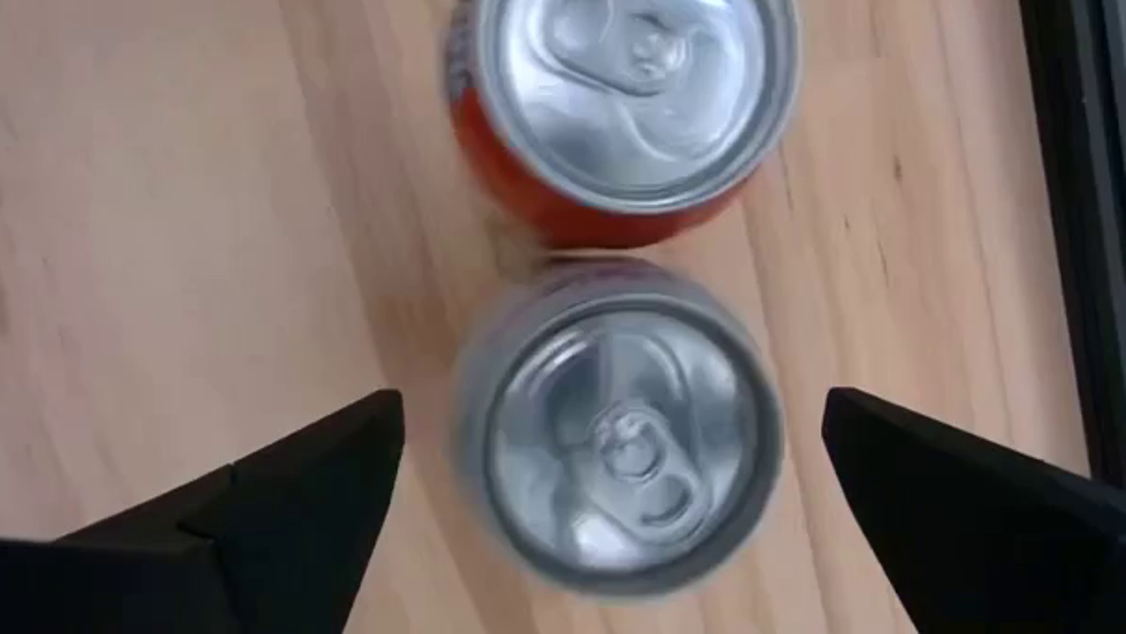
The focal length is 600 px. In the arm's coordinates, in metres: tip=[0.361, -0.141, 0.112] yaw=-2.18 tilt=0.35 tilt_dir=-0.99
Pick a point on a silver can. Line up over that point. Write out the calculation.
Silver can: pixel (617, 432)
Going straight down, the gripper lands at: (621, 409)
Error right in the image: about -0.002 m
Error up in the image: about -0.003 m
Image right, in the arm's axes = (cos(yaw), sin(yaw)) = (cos(-2.18), sin(-2.18)) = (-0.572, -0.820)
Image up, in the arm's axes = (-sin(yaw), cos(yaw)) = (0.820, -0.572)
Move = error right * image right + error up * image up = -0.002 * (-0.572, -0.820) + (-0.003) * (0.820, -0.572) = (-0.001, 0.003) m
Goal = tip + move = (0.361, -0.141) + (-0.001, 0.003) = (0.360, -0.138) m
Length of the move = sqrt((-0.001)^2 + 0.003^2) = 0.003 m
Already lined up (within 0.02 m)? 0.003 < 0.02, so yes
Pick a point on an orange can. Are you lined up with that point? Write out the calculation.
Orange can: pixel (617, 84)
Going straight down, the gripper lands at: (621, 409)
Error right in the image: about -0.003 m
Error up in the image: about 0.055 m
Image right, in the arm's axes = (cos(yaw), sin(yaw)) = (cos(-2.18), sin(-2.18)) = (-0.572, -0.820)
Image up, in the arm's axes = (-sin(yaw), cos(yaw)) = (0.820, -0.572)
Move = error right * image right + error up * image up = -0.003 * (-0.572, -0.820) + 0.055 * (0.820, -0.572) = (0.047, -0.029) m
Goal = tip + move = (0.361, -0.141) + (0.047, -0.029) = (0.408, -0.170) m
Length of the move = sqrt(0.047^2 + (-0.029)^2) = 0.055 m
Lined up (within 0.02 m)? 0.055 >= 0.02, so no
